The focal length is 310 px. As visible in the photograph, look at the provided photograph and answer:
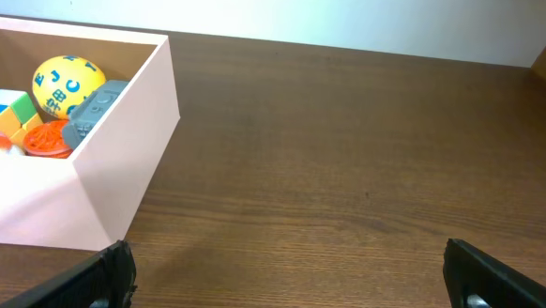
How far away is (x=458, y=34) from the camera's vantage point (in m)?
0.572

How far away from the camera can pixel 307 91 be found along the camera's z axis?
458mm

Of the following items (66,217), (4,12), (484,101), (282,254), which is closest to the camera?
(66,217)

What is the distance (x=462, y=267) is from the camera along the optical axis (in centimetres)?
8.1

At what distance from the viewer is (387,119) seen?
1.383 ft

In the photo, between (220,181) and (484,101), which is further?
(484,101)

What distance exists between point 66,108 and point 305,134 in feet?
0.835

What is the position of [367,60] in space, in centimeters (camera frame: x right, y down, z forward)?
(17.7, -17.5, 56.2)

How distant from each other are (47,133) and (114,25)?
362mm

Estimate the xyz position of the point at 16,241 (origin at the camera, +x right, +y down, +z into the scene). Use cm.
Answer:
(-19.8, 6.8, 24.0)

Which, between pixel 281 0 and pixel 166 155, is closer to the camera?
pixel 166 155

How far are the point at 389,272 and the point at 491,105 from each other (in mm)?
386

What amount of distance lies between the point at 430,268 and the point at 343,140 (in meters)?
0.172

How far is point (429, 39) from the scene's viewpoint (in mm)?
581

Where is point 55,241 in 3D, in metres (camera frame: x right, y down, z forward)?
(-0.166, 0.067, 0.237)

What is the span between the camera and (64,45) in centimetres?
31.9

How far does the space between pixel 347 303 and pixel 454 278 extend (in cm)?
16.6

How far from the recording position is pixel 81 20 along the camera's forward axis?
0.567m

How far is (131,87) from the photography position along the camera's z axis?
0.785ft

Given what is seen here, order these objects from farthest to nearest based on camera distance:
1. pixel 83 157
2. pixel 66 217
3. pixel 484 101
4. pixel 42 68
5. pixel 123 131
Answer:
pixel 484 101 → pixel 42 68 → pixel 123 131 → pixel 66 217 → pixel 83 157

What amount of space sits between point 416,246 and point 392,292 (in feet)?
0.178

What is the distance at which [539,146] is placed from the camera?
410 millimetres

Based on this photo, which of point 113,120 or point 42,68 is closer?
point 113,120
